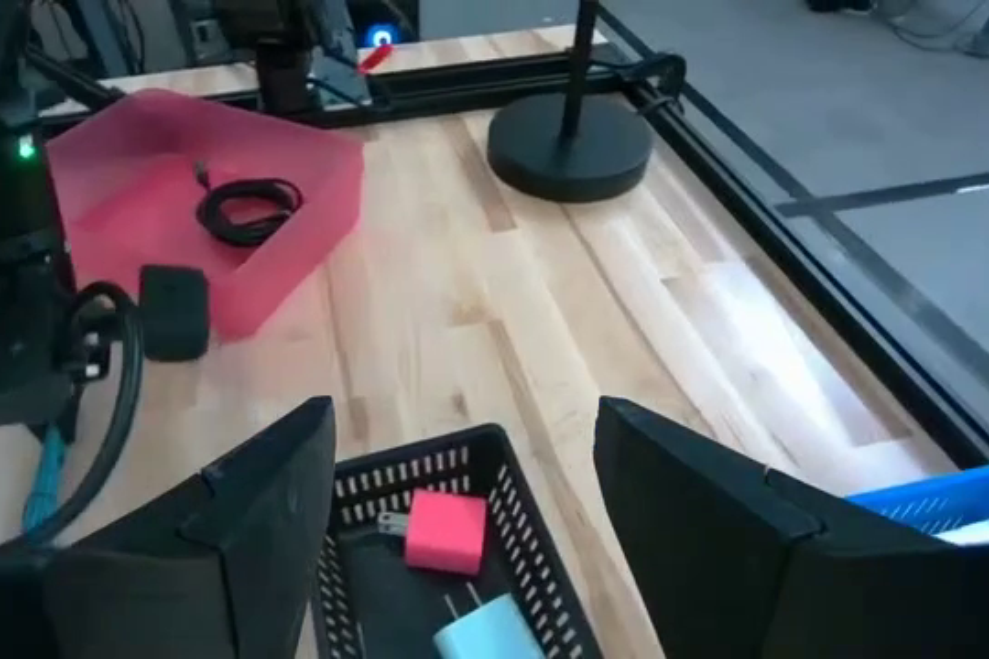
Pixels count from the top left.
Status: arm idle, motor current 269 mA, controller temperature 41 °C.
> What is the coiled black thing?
A cable
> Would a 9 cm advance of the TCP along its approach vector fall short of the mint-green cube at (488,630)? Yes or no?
yes
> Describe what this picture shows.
A dark two-jawed gripper is above a wooden table that holds a black basket with plug adapters in it, a pink tray with a coiled cable, and a round black stand base.
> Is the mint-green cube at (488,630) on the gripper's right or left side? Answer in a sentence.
With the gripper as reference, the mint-green cube at (488,630) sits to the right.
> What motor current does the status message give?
269 mA
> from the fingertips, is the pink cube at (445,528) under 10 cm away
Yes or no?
no
